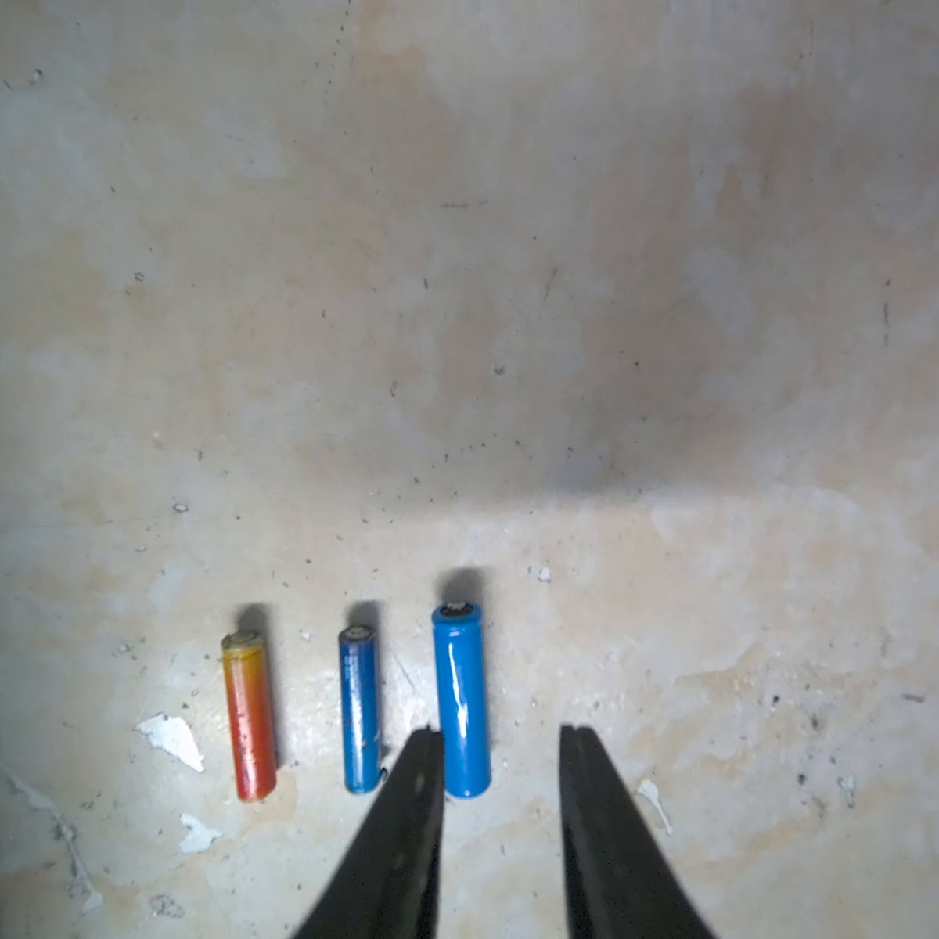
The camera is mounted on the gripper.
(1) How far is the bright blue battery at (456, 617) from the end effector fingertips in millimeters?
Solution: 48
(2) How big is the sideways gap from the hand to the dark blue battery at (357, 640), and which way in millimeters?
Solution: left by 33
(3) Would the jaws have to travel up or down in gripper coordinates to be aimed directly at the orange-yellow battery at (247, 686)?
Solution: down
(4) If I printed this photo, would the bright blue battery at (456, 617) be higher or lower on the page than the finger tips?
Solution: Higher
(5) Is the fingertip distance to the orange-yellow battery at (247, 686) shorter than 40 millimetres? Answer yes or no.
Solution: No
